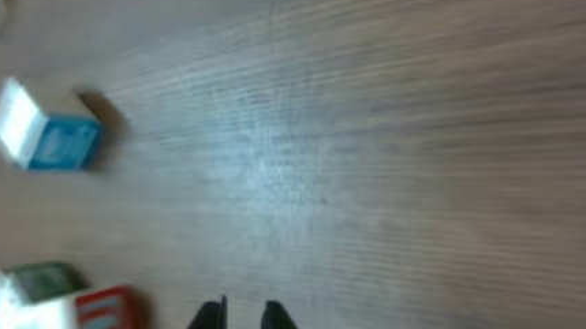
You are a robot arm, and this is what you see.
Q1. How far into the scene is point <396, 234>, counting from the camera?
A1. approximately 5.1 inches

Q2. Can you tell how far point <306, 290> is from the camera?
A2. approximately 5.7 inches

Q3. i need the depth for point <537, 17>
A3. approximately 4.5 inches

